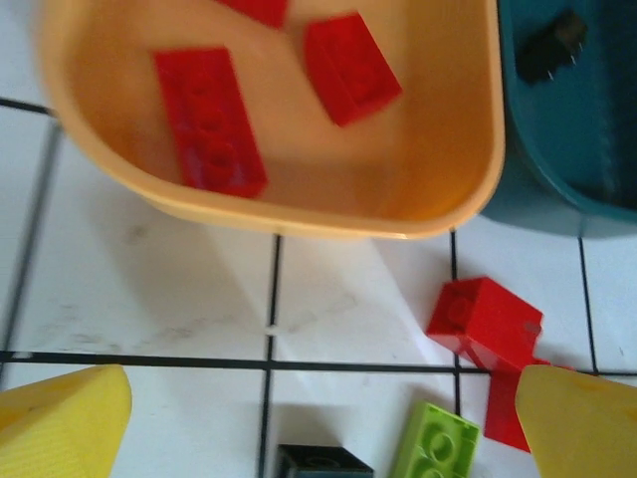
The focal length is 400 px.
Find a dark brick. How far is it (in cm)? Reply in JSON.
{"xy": [323, 463], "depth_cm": 15.1}
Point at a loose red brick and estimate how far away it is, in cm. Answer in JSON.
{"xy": [485, 321], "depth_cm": 17.9}
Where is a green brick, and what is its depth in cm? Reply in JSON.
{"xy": [433, 443], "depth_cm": 18.0}
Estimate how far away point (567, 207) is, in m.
0.170
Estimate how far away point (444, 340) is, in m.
0.195
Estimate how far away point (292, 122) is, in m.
0.198
